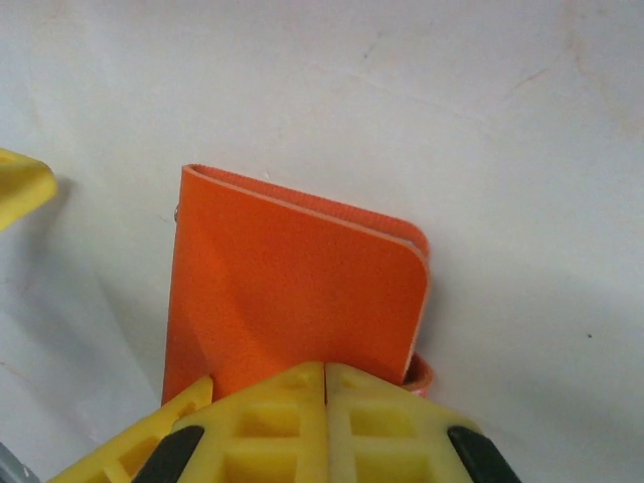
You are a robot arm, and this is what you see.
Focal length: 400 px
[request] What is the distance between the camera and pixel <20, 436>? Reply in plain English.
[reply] Pixel <20, 436> appears at a camera distance of 0.197 m.
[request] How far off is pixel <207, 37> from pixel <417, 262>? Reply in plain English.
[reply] The Euclidean distance from pixel <417, 262> to pixel <207, 37> measures 0.079 m.
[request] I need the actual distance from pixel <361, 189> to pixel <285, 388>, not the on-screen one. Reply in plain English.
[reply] In the real scene, pixel <361, 189> and pixel <285, 388> are separated by 0.046 m, point to point.
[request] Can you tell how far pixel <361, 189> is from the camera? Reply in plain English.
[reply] The distance between the lens and pixel <361, 189> is 0.090 m.
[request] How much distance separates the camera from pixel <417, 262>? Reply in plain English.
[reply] In camera coordinates, pixel <417, 262> has a depth of 0.076 m.
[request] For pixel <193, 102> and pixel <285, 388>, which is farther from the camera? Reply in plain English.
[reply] Of pixel <193, 102> and pixel <285, 388>, the more remote from the camera is pixel <193, 102>.
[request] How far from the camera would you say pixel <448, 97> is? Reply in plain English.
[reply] Pixel <448, 97> sits 0.078 m from the camera.
